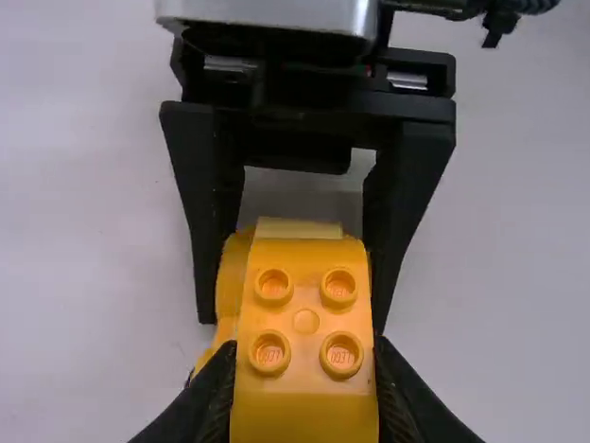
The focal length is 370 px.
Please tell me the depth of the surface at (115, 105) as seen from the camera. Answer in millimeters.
Roughly 237 mm.

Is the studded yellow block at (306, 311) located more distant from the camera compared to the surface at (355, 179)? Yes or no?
No.

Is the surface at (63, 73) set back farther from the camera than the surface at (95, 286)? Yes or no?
Yes.

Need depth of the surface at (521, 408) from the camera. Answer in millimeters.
Roughly 137 mm.

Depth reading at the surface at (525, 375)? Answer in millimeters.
Roughly 145 mm.

